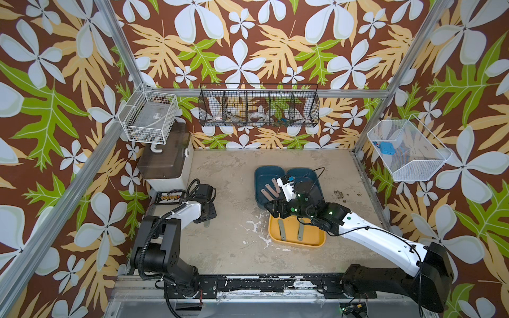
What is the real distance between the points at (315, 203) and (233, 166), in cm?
66.3
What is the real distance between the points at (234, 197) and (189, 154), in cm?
33.3
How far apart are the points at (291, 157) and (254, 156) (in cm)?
22.9
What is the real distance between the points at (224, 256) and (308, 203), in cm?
47.0
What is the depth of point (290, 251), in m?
0.847
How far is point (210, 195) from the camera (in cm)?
79.7
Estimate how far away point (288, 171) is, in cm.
104.8
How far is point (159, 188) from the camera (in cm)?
99.5
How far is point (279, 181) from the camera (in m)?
0.702
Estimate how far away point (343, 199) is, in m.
1.012
